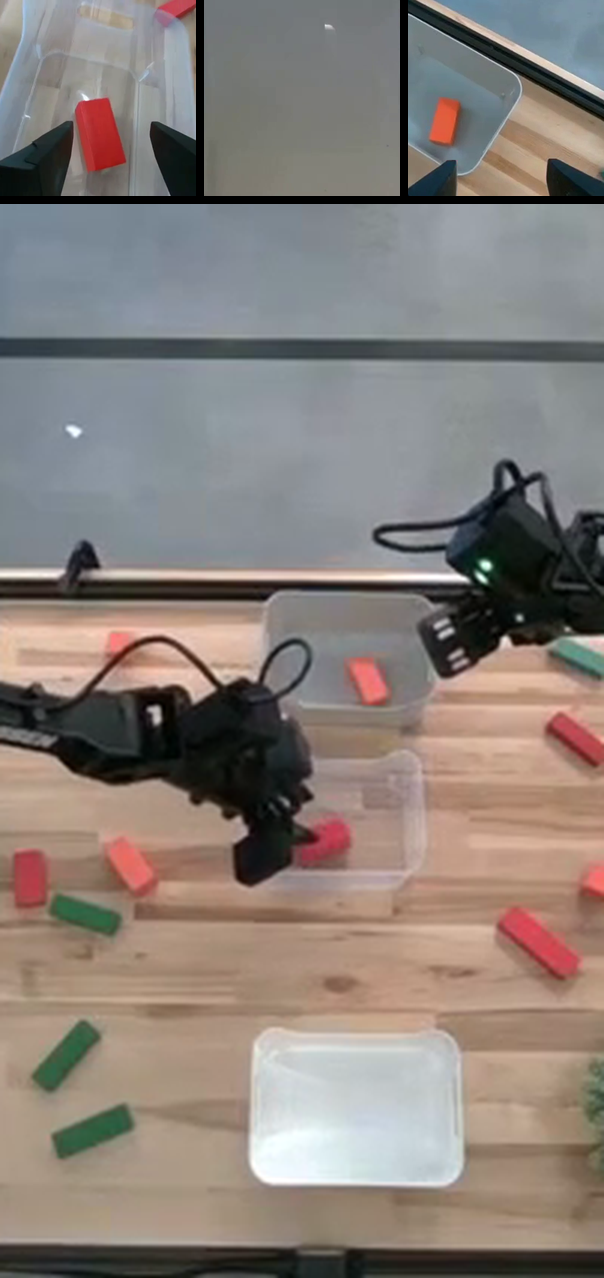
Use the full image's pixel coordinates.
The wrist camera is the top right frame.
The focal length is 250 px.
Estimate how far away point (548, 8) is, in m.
1.421
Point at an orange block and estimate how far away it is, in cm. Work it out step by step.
Pixel: (444, 120)
Opposite edges: (440, 143), (450, 99)
Span in pixels = sqrt((450 - 440)**2 + (143 - 99)**2) = 45 px
Actual span ~ 6.3 cm
Distance = focal length * actual span / span in pixels = 250 * 6.3 / 45 = 35.0 cm
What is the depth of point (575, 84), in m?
0.366
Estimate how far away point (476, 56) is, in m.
0.307
